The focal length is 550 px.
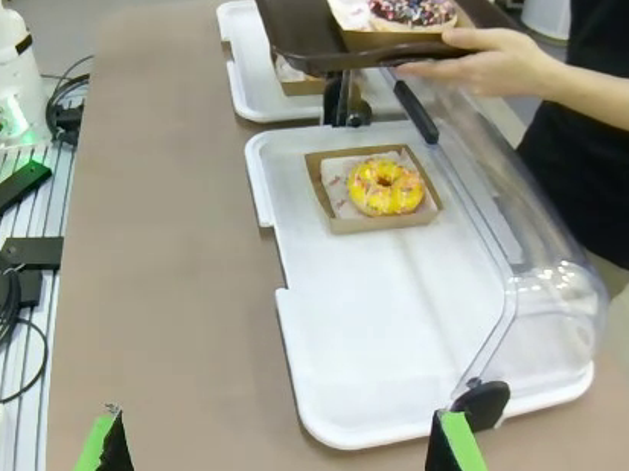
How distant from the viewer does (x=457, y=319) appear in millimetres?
570

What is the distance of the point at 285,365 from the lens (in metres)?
0.528

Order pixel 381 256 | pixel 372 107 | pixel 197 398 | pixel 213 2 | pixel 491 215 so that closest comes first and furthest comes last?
pixel 491 215, pixel 197 398, pixel 381 256, pixel 372 107, pixel 213 2

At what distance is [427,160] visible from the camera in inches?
29.02

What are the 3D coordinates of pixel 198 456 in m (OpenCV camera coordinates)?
(-0.100, 0.196, 0.454)

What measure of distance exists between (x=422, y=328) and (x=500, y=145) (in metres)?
0.201

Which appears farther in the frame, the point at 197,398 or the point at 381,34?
the point at 381,34

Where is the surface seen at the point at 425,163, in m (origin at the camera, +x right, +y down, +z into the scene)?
(0.151, -0.096, 0.729)

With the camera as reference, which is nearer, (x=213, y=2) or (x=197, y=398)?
(x=197, y=398)

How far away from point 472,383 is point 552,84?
0.294 meters

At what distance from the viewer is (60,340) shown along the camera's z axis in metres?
0.528

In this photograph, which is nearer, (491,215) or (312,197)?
(491,215)

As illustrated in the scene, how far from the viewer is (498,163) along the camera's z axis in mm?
461

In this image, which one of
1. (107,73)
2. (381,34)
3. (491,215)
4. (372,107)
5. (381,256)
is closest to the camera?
(491,215)

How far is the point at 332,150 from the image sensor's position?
74.3cm

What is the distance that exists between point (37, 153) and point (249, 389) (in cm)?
75.1

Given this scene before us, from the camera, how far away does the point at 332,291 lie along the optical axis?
0.586m

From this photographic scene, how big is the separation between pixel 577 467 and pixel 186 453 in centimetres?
37.3

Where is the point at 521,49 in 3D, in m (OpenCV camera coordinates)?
(0.203, -0.179, 0.487)

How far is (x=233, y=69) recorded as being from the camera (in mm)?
878

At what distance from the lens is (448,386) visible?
51.3cm

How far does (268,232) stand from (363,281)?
0.131 meters

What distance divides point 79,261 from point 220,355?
0.217 m
